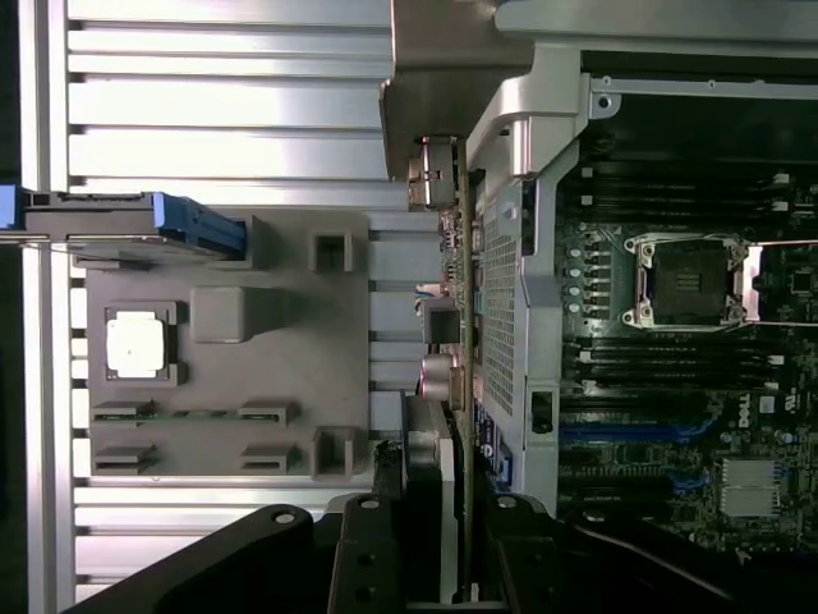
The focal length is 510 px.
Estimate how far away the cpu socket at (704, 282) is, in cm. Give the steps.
Physical size: about 8.0 cm
Edges: (637, 280), (741, 284)
Apparent size = sqrt((741 - 637)^2 + (284 - 280)^2) = 104 px
Depth = focal length * physical size / apparent size = 510 * 8.0 / 104 = 39.2 cm
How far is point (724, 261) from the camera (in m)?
0.380
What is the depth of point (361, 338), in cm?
39.4
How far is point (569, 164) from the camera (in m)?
0.246
